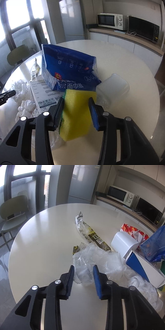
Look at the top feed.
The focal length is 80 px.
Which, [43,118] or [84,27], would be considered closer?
[43,118]

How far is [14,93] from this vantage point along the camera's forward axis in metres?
0.172

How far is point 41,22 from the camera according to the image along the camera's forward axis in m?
1.293

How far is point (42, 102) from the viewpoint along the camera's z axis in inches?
5.02

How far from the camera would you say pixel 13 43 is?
42.11 inches

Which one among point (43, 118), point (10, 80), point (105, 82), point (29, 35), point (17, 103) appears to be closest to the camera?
point (43, 118)

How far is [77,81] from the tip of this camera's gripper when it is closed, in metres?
0.047

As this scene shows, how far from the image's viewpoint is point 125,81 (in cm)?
15.1

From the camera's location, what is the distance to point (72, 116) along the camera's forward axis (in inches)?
3.92

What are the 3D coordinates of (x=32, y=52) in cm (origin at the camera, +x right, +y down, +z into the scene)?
(-160.7, -96.7, 199.4)

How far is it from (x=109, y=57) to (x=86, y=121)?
31.7 cm

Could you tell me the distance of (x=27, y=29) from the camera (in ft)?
4.223

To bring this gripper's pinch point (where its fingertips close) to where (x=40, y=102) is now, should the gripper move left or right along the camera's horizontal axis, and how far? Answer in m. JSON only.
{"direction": "left", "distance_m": 0.068}

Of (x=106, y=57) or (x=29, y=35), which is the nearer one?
(x=106, y=57)

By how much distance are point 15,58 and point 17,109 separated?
136.7cm

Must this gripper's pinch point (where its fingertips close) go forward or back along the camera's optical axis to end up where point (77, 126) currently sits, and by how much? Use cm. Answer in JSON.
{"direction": "back", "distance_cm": 2.8}

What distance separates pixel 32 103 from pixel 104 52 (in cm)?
38.4

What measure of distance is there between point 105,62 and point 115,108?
200mm

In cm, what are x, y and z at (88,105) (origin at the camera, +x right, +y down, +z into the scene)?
(0.9, 3.4, 11.2)

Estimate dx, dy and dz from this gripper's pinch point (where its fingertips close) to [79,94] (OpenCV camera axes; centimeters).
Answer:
(0.5, -1.7, -2.4)

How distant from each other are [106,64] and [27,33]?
225.5cm

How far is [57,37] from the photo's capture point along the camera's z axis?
1.420 meters

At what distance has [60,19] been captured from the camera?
46.08 inches

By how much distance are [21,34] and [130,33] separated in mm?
2325

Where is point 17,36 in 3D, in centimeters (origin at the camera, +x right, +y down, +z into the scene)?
(-160.1, -116.0, 116.4)

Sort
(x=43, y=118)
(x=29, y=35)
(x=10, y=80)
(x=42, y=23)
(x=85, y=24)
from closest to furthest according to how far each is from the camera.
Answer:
(x=43, y=118), (x=10, y=80), (x=85, y=24), (x=42, y=23), (x=29, y=35)

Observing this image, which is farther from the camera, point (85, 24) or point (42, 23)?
point (42, 23)
